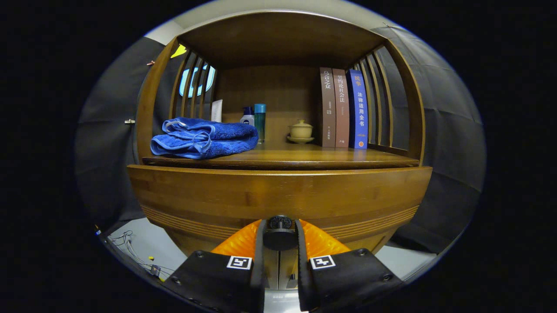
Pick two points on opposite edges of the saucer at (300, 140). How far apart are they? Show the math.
Real span ~ 7.0 cm
Edges: (288, 139), (311, 140)
Apparent span = sqrt((311 - 288)**2 + (140 - 139)**2) = 23 px
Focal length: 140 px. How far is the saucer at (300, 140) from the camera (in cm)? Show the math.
Distance from the camera = focal length * real span / apparent span = 140 * 7.0 / 23 = 42.6 cm
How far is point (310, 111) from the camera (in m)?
0.48
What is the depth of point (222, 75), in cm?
43.7
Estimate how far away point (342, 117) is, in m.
0.33
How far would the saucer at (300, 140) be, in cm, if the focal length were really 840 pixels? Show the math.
Distance from the camera = focal length * real span / apparent span = 840 * 7.0 / 23 = 255.7 cm
